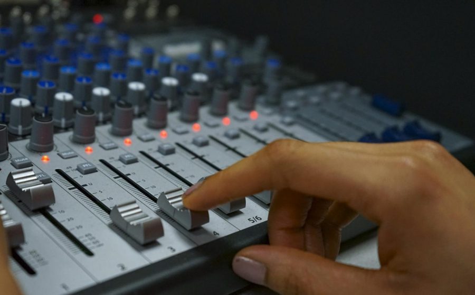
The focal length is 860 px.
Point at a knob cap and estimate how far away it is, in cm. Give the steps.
Position in the image: (20, 117)
Edges: (20, 98), (20, 135)
Span in pixels = 135 - 98 = 37 px
Physical span ≈ 1.5 cm
Distance from the camera = focal length * physical span / span in pixels = 860 * 1.5 / 37 = 34.9 cm
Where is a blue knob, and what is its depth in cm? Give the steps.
Position in the image: (83, 91)
Edges: (81, 107), (84, 75)
Span in pixels = sqrt((84 - 81)^2 + (107 - 75)^2) = 32 px
Physical span ≈ 1.4 cm
Distance from the camera = focal length * physical span / span in pixels = 860 * 1.4 / 32 = 37.6 cm
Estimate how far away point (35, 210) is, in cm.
30.3
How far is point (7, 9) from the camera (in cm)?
46.7
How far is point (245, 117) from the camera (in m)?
0.414
